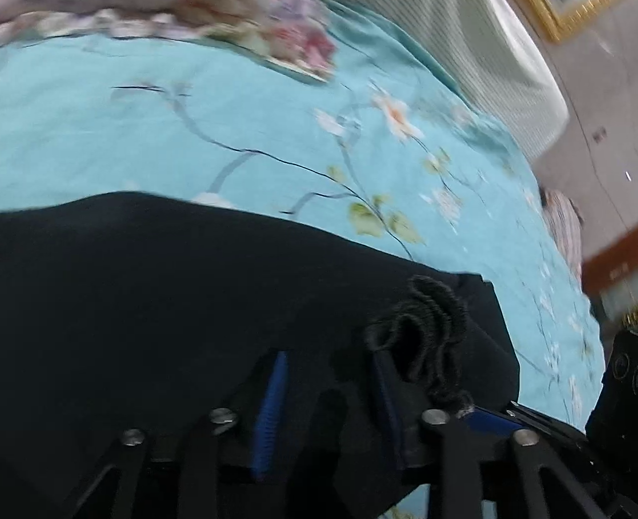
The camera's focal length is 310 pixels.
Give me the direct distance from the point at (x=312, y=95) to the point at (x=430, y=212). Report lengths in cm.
approximately 18.0 cm

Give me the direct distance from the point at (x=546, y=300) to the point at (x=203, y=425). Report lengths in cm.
approximately 54.4 cm

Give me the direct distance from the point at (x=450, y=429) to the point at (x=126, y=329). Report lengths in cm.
approximately 11.0 cm

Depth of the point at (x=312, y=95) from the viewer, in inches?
approximately 11.4 in

